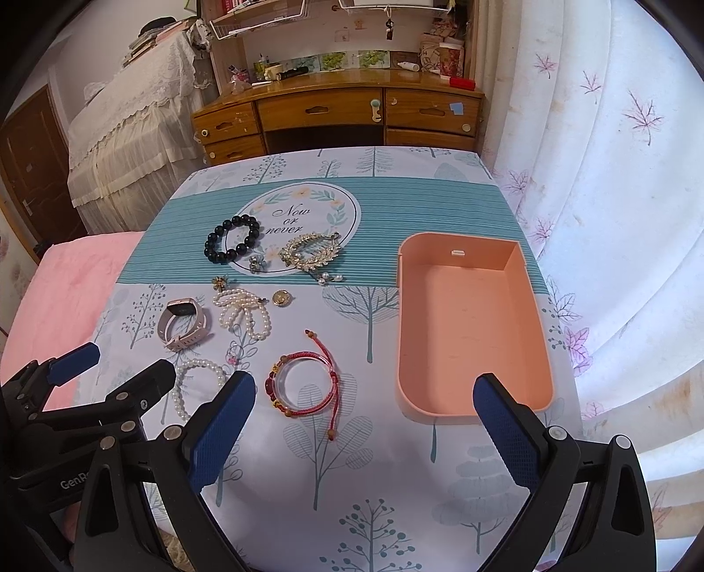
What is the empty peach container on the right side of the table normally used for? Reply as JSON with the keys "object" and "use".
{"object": "peach container", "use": "holding and organizing small items"}
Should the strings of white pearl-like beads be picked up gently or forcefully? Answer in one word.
Gently
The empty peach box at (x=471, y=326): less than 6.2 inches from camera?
no
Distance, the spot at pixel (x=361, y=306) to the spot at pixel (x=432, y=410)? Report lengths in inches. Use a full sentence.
Going straight from the spot at pixel (x=361, y=306) to the spot at pixel (x=432, y=410) covers 5.7 inches.
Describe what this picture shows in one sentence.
Two dark gripper arms with blue pads reach over a tree-patterned tablecloth holding bracelets, other small jewelry, a pink wristband watch and an empty peach container, with a wooden desk behind and a white curtain on the right.
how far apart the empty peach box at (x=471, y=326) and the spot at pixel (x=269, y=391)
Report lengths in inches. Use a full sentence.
A string stretched from the empty peach box at (x=471, y=326) to the spot at pixel (x=269, y=391) would measure 9.1 inches.
